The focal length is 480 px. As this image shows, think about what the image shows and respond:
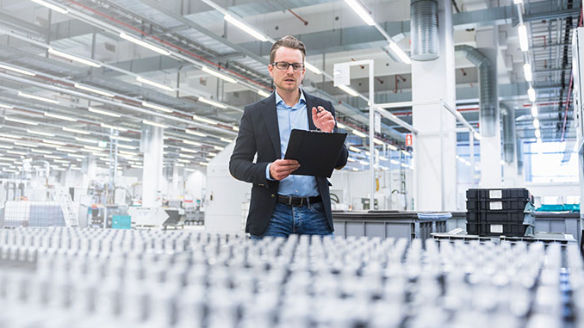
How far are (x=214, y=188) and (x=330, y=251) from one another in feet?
29.7

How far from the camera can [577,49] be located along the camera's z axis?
3989 mm

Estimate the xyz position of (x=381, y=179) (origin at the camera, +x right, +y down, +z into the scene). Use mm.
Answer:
(3978, 693, 21523)

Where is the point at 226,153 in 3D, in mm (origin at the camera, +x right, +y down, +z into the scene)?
(-1321, -209, 9742)

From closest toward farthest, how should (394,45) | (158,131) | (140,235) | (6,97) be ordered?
(140,235), (394,45), (6,97), (158,131)

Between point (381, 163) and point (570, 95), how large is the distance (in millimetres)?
13678

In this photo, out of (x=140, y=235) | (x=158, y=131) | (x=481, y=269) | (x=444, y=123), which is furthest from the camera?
(x=158, y=131)

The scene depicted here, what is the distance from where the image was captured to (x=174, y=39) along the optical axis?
33.2 feet

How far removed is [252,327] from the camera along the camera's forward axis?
349 millimetres

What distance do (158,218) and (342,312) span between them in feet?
42.5

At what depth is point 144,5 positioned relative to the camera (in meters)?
8.58

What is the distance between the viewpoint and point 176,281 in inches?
20.1

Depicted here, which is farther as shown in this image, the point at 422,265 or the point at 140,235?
the point at 140,235

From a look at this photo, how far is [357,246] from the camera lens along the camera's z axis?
863mm

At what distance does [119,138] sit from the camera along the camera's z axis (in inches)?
817

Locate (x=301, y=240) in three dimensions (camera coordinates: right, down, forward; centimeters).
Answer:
(2, 14, 91)

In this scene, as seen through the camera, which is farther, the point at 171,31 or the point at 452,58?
the point at 171,31

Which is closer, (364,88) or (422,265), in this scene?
(422,265)

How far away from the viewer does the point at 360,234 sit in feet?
15.5

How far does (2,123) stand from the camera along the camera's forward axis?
17.3 m

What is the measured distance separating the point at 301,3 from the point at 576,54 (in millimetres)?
5240

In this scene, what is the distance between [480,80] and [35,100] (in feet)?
42.3

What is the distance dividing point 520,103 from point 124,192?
14.0 metres
